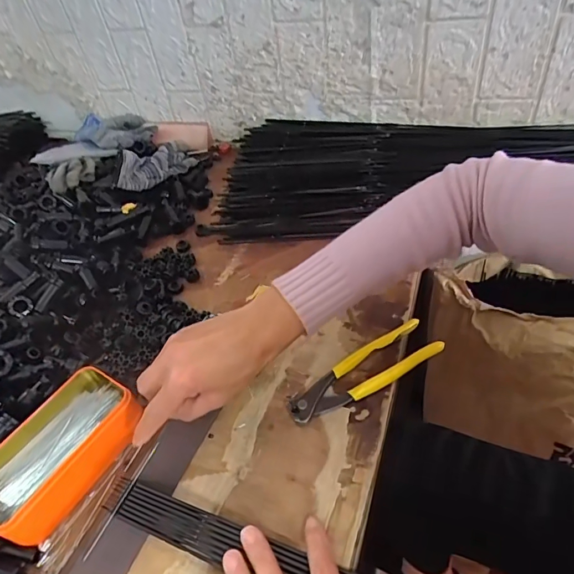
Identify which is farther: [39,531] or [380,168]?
[380,168]

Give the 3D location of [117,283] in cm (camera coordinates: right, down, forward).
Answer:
(-22.0, -0.4, 55.5)

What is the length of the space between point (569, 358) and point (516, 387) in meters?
0.100

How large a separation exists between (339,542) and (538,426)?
469 mm

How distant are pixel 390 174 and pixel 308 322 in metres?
0.327

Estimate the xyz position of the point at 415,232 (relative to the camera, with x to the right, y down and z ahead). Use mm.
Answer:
(110, -46, 367)

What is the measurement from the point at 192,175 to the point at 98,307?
0.959 feet

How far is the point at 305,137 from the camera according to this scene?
65.3 cm

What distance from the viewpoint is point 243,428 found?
0.411m

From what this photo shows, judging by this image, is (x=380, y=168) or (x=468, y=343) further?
(x=468, y=343)

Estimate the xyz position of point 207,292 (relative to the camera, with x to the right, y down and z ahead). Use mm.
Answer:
(-102, 7, 550)

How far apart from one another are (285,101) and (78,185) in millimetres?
350

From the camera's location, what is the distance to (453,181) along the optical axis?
0.379 metres

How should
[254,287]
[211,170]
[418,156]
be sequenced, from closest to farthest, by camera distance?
[254,287] < [418,156] < [211,170]

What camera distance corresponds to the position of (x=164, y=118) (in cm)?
78.1

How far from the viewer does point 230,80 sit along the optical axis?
26.90 inches

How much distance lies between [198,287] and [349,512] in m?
0.324

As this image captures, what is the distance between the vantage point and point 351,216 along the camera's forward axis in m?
0.587

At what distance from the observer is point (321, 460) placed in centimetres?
37.9

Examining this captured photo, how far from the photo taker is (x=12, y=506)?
376 mm

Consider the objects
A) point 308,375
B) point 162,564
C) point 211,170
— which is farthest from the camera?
point 211,170

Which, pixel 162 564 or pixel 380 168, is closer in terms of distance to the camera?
pixel 162 564

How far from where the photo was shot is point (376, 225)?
37.8cm
